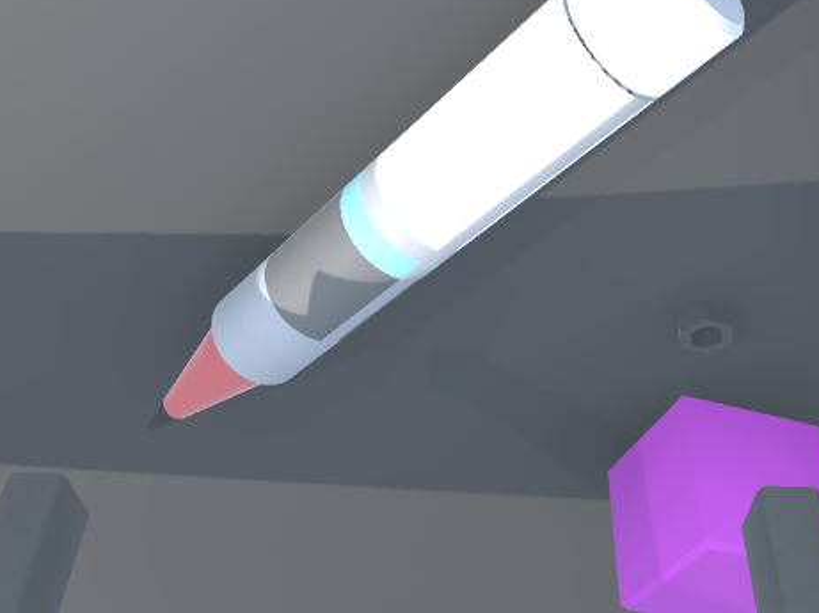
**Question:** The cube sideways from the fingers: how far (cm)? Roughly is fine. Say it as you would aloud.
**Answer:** Right by five centimetres.

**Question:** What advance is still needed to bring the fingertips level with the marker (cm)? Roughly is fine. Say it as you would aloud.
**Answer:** Three centimetres.

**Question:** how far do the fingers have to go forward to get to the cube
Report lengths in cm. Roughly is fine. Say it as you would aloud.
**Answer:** Three centimetres.

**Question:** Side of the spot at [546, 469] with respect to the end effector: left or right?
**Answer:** Right.

